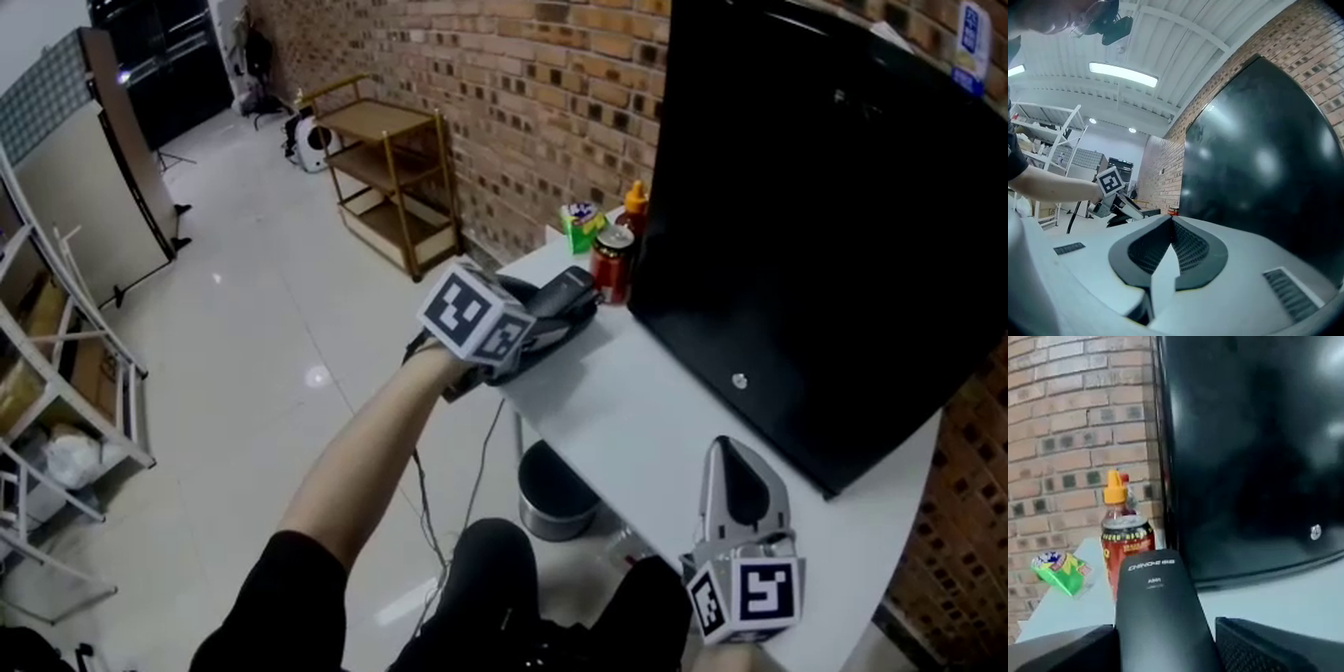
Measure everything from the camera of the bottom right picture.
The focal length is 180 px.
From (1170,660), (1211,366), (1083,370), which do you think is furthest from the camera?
(1083,370)

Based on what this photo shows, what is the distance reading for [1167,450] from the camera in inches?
8.09

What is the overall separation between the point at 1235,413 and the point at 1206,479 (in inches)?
3.35

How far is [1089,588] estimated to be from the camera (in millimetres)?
276

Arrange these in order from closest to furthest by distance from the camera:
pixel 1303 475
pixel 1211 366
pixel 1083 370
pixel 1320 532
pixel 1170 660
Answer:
pixel 1170 660 < pixel 1211 366 < pixel 1303 475 < pixel 1320 532 < pixel 1083 370

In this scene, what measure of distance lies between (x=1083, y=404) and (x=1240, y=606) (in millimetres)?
638

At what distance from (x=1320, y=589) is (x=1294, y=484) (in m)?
0.17

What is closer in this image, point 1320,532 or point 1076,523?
point 1320,532

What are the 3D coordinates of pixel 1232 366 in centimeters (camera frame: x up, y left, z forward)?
(16.3, -6.7, 19.5)

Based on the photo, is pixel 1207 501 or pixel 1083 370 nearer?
pixel 1207 501

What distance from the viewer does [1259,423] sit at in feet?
0.69

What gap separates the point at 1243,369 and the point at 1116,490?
8.90 inches

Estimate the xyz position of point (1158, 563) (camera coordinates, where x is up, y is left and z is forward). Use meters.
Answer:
(-0.041, 0.012, 0.120)

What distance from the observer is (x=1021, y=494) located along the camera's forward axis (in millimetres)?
479

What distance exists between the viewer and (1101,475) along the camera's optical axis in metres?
0.54

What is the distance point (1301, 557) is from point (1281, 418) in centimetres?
20.4

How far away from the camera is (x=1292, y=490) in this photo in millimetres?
231

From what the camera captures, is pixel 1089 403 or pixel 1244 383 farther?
pixel 1089 403

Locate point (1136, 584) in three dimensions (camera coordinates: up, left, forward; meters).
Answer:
(-0.051, 0.025, 0.107)

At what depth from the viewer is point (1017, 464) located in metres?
0.47

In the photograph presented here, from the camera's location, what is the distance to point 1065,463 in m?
0.51

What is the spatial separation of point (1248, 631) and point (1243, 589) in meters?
0.21

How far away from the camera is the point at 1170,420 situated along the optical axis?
0.652 feet
